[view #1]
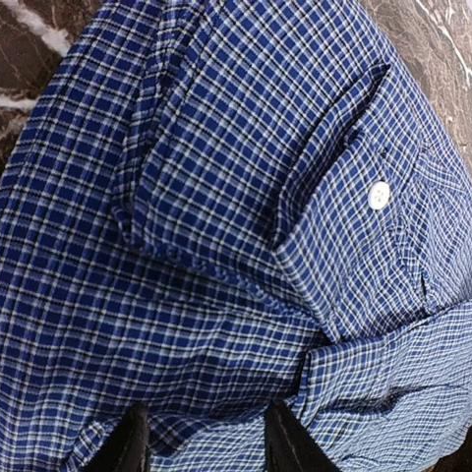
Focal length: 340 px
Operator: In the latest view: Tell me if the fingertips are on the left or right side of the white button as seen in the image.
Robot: left
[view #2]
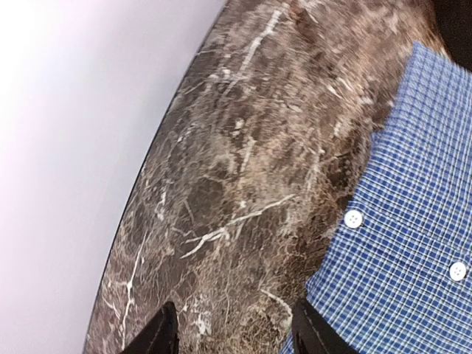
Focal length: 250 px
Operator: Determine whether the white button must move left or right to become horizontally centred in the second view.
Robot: left
